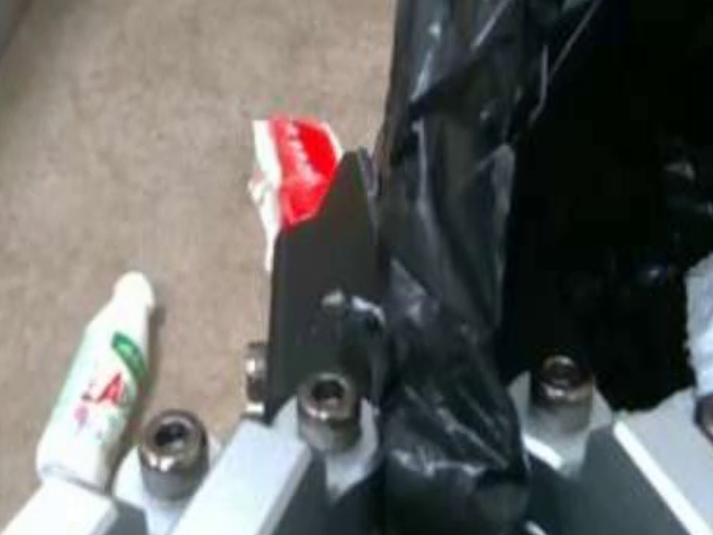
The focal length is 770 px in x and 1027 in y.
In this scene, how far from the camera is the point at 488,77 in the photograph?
0.109 m

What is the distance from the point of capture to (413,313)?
0.355ft

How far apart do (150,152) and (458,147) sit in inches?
24.50

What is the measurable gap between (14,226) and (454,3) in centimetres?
61.7

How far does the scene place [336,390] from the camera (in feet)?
0.350

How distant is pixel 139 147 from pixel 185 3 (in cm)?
19.8

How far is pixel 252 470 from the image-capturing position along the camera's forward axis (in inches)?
3.53

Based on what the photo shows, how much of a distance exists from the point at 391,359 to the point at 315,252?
27 mm

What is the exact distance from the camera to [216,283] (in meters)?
0.601

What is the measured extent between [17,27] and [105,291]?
348 mm

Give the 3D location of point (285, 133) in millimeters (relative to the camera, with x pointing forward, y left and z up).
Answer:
(632, 60, 83)

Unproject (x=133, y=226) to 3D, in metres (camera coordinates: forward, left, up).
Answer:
(0.642, 0.191, 0.026)

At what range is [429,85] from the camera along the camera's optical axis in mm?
112

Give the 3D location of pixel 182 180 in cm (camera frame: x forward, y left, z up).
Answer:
(67.1, 15.6, 5.8)

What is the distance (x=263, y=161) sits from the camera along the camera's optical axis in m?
0.614

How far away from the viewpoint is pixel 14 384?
0.550 m

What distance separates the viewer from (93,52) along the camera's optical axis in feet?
2.577

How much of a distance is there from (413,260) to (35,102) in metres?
0.723
